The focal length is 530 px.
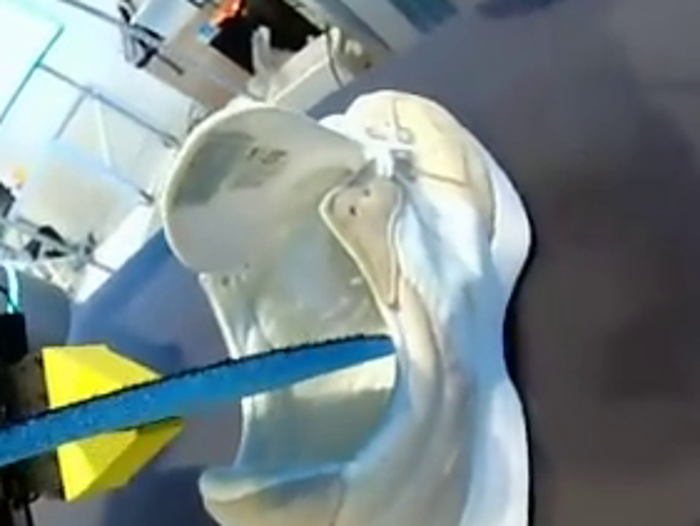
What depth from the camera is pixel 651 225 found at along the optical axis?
218 mm

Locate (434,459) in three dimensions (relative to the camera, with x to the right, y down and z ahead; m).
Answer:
(0.028, 0.062, 0.160)

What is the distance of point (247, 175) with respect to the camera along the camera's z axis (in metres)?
0.198

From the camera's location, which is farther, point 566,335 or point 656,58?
point 656,58

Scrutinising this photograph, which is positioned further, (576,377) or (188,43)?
(188,43)

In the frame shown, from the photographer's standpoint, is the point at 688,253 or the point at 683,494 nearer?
the point at 683,494

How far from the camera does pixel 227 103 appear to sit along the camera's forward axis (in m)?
2.926

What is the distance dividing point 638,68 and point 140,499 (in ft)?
1.662

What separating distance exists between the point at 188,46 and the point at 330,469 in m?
2.935

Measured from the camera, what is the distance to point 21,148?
2.998 metres

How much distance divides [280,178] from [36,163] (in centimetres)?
361.9

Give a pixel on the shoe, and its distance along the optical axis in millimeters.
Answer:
[429,407], 162 millimeters

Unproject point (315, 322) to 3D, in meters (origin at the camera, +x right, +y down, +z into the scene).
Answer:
(-0.016, 0.028, 0.245)

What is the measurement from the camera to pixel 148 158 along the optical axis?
3266 mm

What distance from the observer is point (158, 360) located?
51.1 centimetres

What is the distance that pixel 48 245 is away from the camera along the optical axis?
3.387 meters

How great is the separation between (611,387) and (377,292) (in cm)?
10.8

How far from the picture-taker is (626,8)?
0.298 meters
